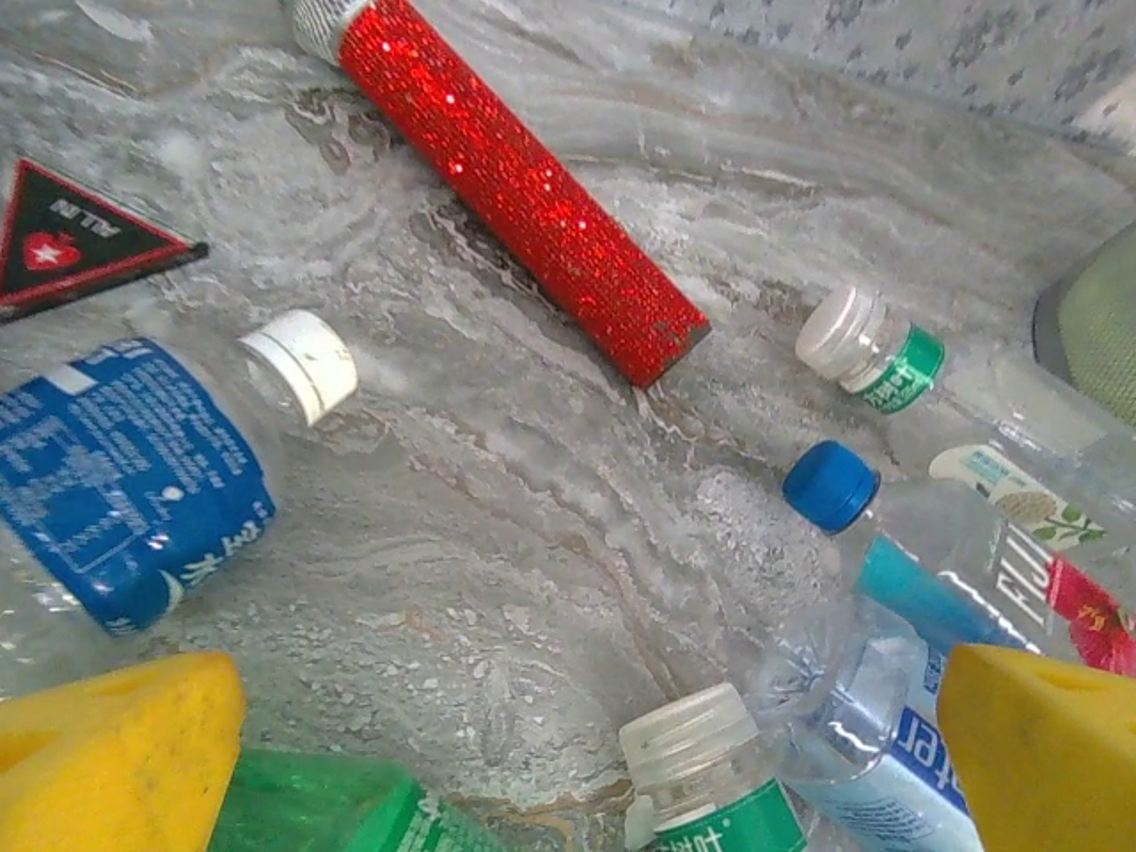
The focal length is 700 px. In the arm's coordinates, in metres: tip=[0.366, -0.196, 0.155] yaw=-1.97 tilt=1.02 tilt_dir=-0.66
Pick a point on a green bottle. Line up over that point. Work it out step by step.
Green bottle: at (338, 817)
Spot straight below the gripper: (411, 759)
Offset right in the image ≈ -0.022 m
Offset up in the image ≈ -0.015 m
Image right, in the arm's axes = (cos(yaw), sin(yaw)) = (cos(-1.97), sin(-1.97)) = (-0.389, -0.921)
Image up, in the arm's axes = (-sin(yaw), cos(yaw)) = (0.921, -0.389)
Move = offset right × image right + offset up × image up = -0.022 × (-0.389, -0.921) + (-0.015) × (0.921, -0.389) = (-0.005, 0.026) m
Goal = tip + move = (0.366, -0.196) + (-0.005, 0.026) = (0.361, -0.170) m
Distance to move = √((-0.005)² + 0.026²) = 0.026 m
Lined up to begin with (within 0.02 m)? 0.026 ≥ 0.02, so no
